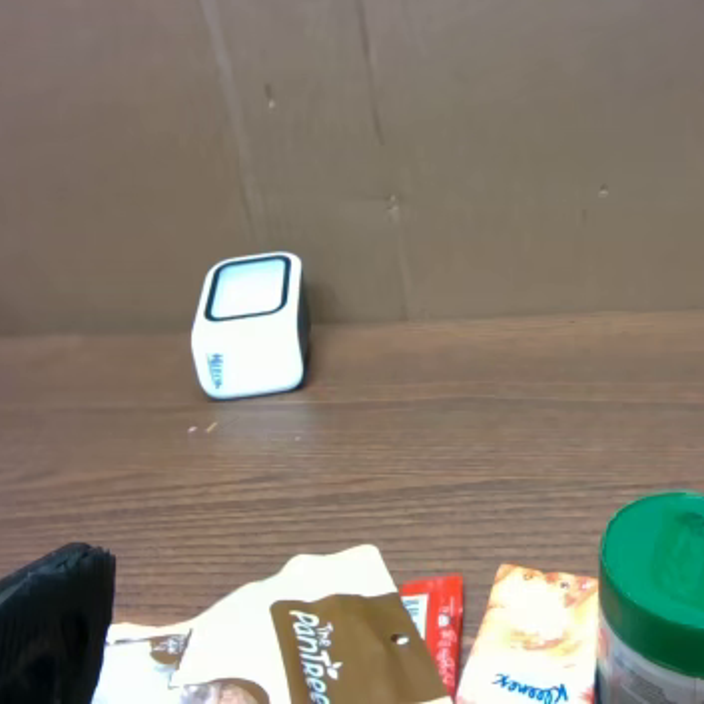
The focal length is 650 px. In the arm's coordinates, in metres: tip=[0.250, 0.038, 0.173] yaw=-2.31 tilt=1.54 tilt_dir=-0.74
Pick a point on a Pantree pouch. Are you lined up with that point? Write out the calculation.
Pantree pouch: pixel (308, 641)
Where the gripper would land if lowered vertically: below the picture
Offset right in the picture ≈ -0.073 m
Offset up in the picture ≈ 0.127 m
Picture right, in the arm's axes = (cos(yaw), sin(yaw)) = (cos(-2.31), sin(-2.31)) = (-0.674, -0.739)
Picture up, in the arm's axes = (-sin(yaw), cos(yaw)) = (0.739, -0.674)
Move = offset right · picture right + offset up · picture up = -0.073 · (-0.674, -0.739) + 0.127 · (0.739, -0.674) = (0.143, -0.032) m
New position = tip + move = (0.250, 0.038) + (0.143, -0.032) = (0.393, 0.006) m
Length of the move = √(0.143² + (-0.032)²) = 0.147 m
Lined up (within 0.02 m)? 0.147 ≥ 0.02, so no
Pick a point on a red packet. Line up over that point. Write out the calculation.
Red packet: pixel (433, 595)
Where the gripper would land if lowered vertically: below the picture
Offset right in the picture ≈ -0.018 m
Offset up in the picture ≈ 0.162 m
Picture right, in the arm's axes = (cos(yaw), sin(yaw)) = (cos(-2.31), sin(-2.31)) = (-0.674, -0.739)
Picture up, in the arm's axes = (-sin(yaw), cos(yaw)) = (0.739, -0.674)
Move = offset right · picture right + offset up · picture up = -0.018 · (-0.674, -0.739) + 0.162 · (0.739, -0.674) = (0.132, -0.096) m
New position = tip + move = (0.250, 0.038) + (0.132, -0.096) = (0.382, -0.058) m
Length of the move = √(0.132² + (-0.096)²) = 0.163 m
Lined up already (within 0.02 m)? 0.163 ≥ 0.02, so no
